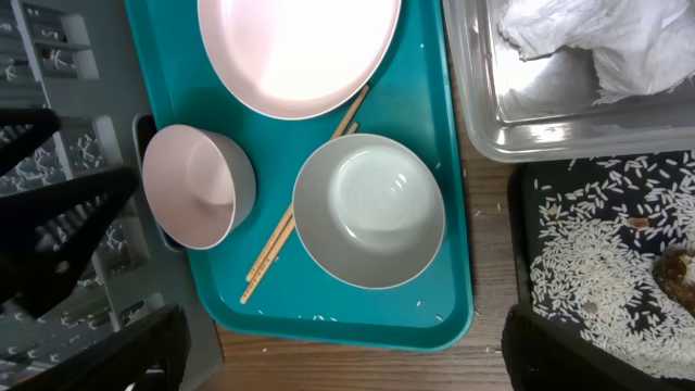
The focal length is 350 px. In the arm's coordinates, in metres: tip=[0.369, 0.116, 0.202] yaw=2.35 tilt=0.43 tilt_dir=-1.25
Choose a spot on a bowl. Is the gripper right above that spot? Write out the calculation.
Bowl: pixel (199, 178)
Where the gripper would land: (437, 191)
Gap right in the picture ≈ -0.255 m
Gap up in the picture ≈ -0.019 m (measured in the arm's xy plane; from this camera angle, the point appears above the landing spot)
Picture right, in the arm's axes = (cos(yaw), sin(yaw)) = (cos(2.35), sin(2.35)) = (-0.703, 0.711)
Picture up, in the arm's axes = (-sin(yaw), cos(yaw)) = (-0.711, -0.703)
Move = gap right × picture right + gap up × picture up = -0.255 × (-0.703, 0.711) + (-0.019) × (-0.711, -0.703) = (0.193, -0.168) m
New position = tip + move = (0.369, 0.116) + (0.193, -0.168) = (0.562, -0.052) m
Length of the move = √(0.193² + (-0.168)²) = 0.256 m
Lined up (within 0.02 m)? 0.256 ≥ 0.02, so no
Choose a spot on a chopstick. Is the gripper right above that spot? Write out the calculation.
Chopstick: pixel (286, 227)
Where the gripper would land: (437, 191)
Gap right in the picture ≈ -0.147 m
Gap up in the picture ≈ -0.060 m
Picture right, in the arm's axes = (cos(yaw), sin(yaw)) = (cos(2.35), sin(2.35)) = (-0.703, 0.711)
Picture up, in the arm's axes = (-sin(yaw), cos(yaw)) = (-0.711, -0.703)
Move = gap right × picture right + gap up × picture up = -0.147 × (-0.703, 0.711) + (-0.060) × (-0.711, -0.703) = (0.146, -0.062) m
New position = tip + move = (0.369, 0.116) + (0.146, -0.062) = (0.515, 0.054) m
Length of the move = √(0.146² + (-0.062)²) = 0.159 m
Lined up (within 0.02 m)? 0.159 ≥ 0.02, so no
